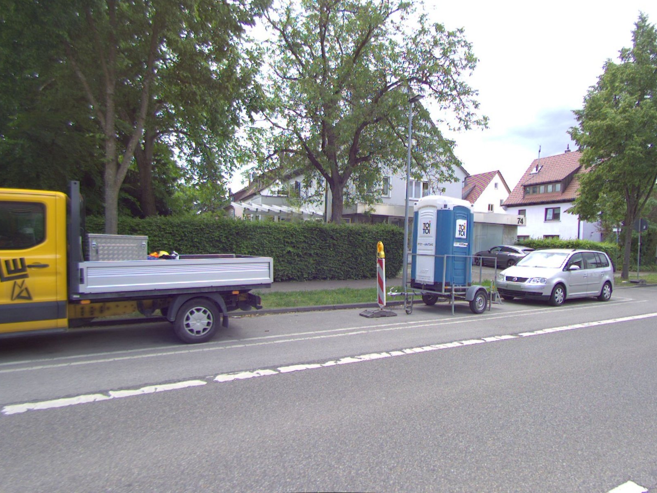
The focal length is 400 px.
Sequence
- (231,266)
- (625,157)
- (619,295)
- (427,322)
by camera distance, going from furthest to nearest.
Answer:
(625,157), (619,295), (427,322), (231,266)

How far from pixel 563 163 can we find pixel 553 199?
18.7 ft

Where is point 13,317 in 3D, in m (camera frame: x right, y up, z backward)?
(-4.02, -0.87, -5.20)

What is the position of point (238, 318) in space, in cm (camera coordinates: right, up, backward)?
(-182, -140, -819)

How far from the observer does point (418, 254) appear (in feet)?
33.2

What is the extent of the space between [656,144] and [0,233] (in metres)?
22.7

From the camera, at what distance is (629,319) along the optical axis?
29.1 ft

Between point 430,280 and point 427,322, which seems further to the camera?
point 430,280

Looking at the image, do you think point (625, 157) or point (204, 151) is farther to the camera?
point (625, 157)

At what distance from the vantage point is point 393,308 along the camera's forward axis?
9889 millimetres

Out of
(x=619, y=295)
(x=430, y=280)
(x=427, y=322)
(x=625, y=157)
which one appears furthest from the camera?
(x=625, y=157)

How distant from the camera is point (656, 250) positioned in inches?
1205

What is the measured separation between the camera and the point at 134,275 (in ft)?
19.1

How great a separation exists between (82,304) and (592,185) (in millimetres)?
23656

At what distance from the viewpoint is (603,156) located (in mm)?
20918

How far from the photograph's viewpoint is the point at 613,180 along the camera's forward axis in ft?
70.2

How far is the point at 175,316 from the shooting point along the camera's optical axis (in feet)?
19.9

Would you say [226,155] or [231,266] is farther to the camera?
[226,155]

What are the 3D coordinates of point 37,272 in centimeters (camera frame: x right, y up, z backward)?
(-380, -33, -534)

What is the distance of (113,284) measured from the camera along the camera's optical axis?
5.67 meters

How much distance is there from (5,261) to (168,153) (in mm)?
16304

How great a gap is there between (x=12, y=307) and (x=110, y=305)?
1.21m

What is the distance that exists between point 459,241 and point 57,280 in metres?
8.17
